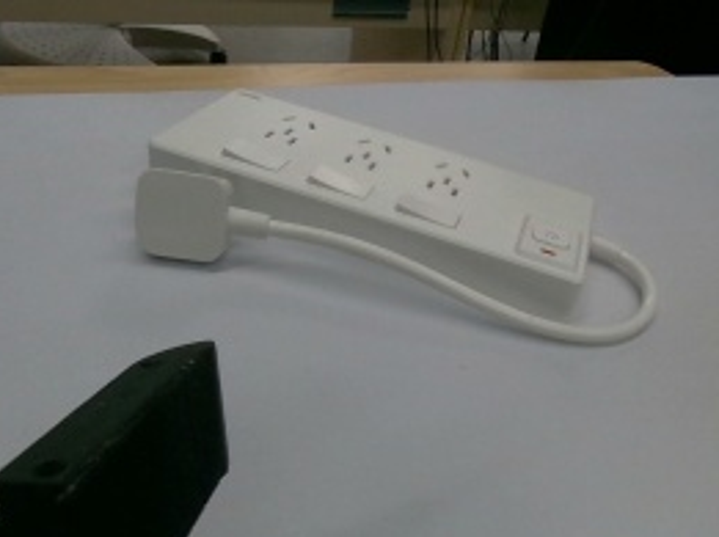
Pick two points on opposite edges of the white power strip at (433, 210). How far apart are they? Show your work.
True size: about 21.5 cm
Edge pixels: (151, 164), (591, 237)
Size in pixels = sqrt((591 - 151)^2 + (237 - 164)^2) = 446 px
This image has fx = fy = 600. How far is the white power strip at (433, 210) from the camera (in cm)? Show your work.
Distance = focal length * true size / size in pixels = 600 * 21.5 / 446 = 28.9 cm
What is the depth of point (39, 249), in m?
0.25
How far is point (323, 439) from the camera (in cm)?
20.5
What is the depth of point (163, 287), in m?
0.24
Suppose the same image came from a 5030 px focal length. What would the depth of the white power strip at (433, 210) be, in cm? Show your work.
Distance = focal length * true size / size in pixels = 5030 * 21.5 / 446 = 242.5 cm
